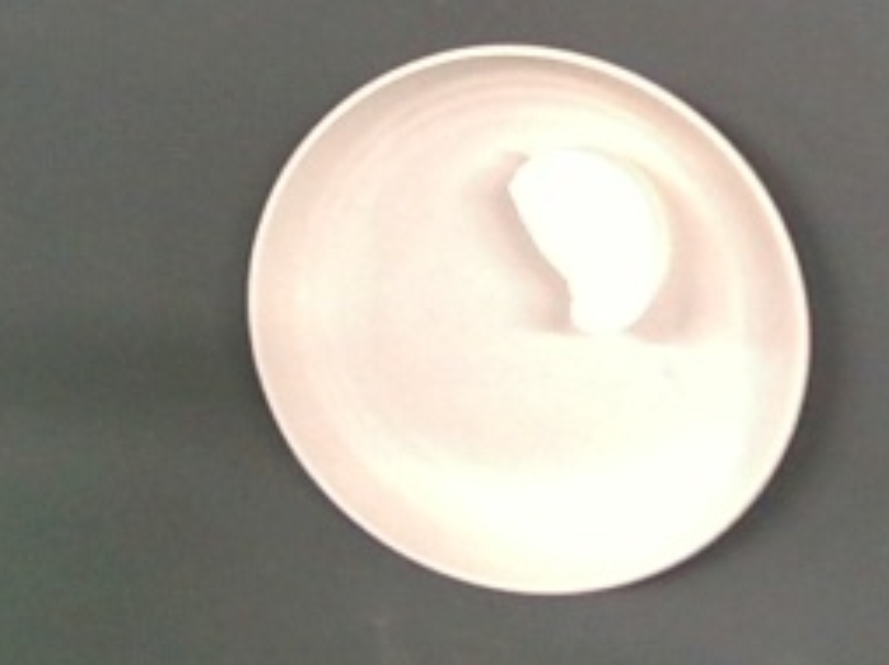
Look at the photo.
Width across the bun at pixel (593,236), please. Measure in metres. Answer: Approx. 0.045 metres
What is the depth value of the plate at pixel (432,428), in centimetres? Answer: Approx. 50.1 centimetres
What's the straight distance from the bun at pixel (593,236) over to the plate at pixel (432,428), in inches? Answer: Approx. 4.3 inches
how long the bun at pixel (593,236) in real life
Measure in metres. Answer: Approx. 0.063 metres
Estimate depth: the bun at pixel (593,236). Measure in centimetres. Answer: Approx. 44.4 centimetres
